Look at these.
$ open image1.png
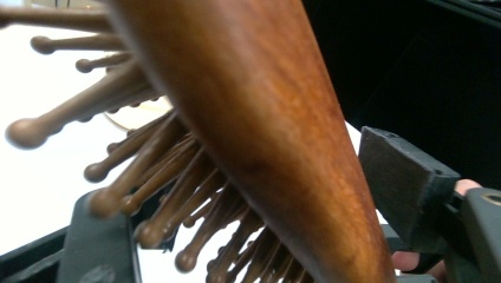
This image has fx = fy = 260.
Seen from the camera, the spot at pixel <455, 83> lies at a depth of 38 inches.
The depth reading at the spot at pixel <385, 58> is 44 inches.
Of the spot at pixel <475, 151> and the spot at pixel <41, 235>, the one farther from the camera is the spot at pixel <475, 151>.
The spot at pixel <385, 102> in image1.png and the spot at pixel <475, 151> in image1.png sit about 15 inches from each other.
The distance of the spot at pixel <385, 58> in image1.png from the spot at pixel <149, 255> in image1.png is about 48 inches.
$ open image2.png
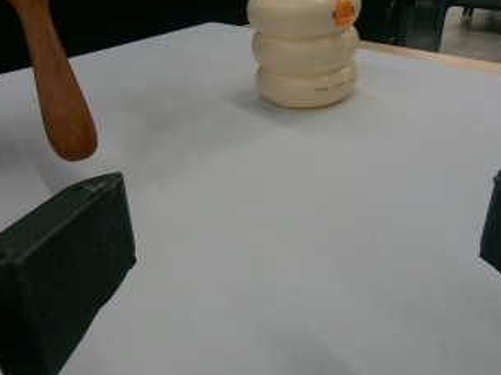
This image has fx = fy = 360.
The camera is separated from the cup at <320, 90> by 13 inches.
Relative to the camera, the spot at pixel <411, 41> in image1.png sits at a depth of 41 inches.
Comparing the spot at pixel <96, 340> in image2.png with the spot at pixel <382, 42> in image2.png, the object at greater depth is the spot at pixel <382, 42> in image2.png.
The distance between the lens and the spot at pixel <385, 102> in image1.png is 45 inches.
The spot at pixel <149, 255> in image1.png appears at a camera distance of 7 inches.
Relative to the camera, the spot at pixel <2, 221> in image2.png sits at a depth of 10 inches.
